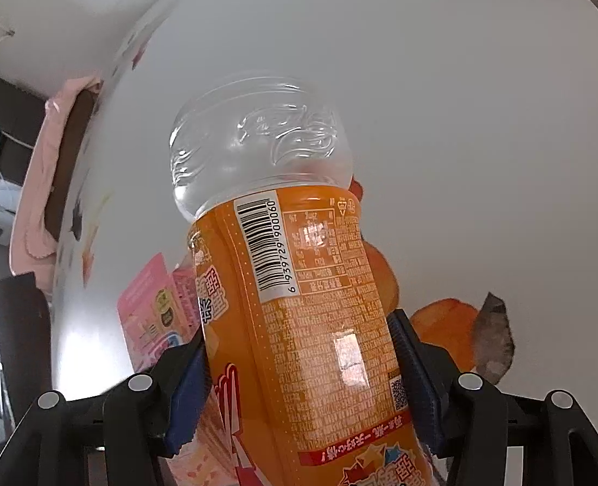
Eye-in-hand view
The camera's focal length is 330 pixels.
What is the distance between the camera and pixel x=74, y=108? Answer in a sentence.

That's 598 millimeters.

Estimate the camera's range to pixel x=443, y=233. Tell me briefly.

160 millimeters or so.

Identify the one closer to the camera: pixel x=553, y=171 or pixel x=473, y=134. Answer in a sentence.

Pixel x=553, y=171 is nearer.

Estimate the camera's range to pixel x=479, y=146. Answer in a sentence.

I'd estimate 157 millimeters.

